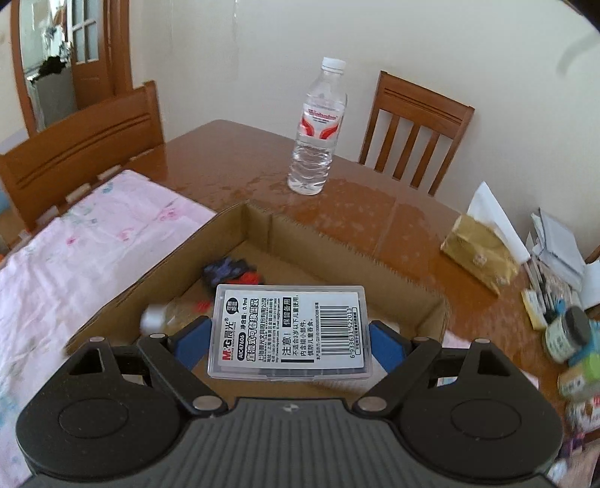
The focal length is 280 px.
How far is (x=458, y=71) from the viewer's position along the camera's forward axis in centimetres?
72.5

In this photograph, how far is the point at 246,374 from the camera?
0.121m

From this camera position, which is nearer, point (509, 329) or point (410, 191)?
point (509, 329)

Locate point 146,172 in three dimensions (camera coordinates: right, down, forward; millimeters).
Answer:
(-266, -157, 450)

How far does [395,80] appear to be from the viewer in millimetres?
840

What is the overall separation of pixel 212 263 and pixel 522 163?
121.2cm

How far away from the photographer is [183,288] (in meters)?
0.280

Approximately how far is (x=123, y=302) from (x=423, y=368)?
8.97 inches

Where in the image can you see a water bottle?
(317, 128)

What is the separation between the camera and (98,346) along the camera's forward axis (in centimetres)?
7.4

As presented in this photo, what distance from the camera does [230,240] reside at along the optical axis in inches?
12.52

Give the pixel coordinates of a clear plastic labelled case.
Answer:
(291,330)

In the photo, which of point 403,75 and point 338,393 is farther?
point 403,75

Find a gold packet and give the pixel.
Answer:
(480, 255)

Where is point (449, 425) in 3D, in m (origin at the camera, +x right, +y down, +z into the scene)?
(0.033, 0.035, 0.044)

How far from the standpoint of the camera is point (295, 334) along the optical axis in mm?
131

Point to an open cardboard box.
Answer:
(338, 240)

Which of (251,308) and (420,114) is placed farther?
(420,114)

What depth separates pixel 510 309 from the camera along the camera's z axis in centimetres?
34.1

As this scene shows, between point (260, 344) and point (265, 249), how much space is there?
216mm

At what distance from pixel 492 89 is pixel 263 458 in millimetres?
1200
